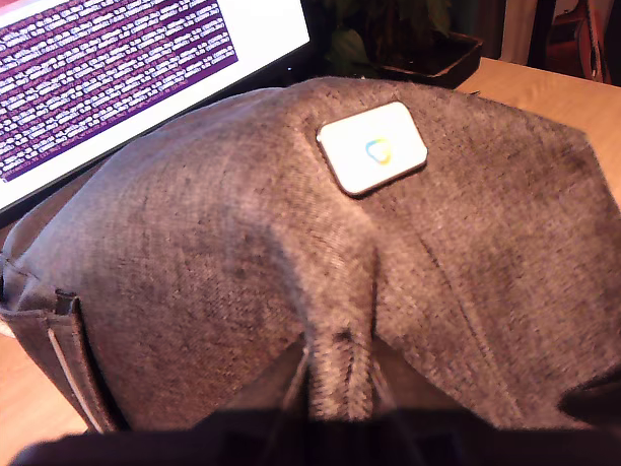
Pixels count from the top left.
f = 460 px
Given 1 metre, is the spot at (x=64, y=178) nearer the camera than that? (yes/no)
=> yes
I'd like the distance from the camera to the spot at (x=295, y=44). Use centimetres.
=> 58.1
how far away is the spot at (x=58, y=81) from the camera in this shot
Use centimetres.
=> 44.1
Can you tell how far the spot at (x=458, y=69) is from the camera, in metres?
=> 0.656
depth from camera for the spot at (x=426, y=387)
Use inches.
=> 3.7
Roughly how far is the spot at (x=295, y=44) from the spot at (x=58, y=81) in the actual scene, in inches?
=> 10.8
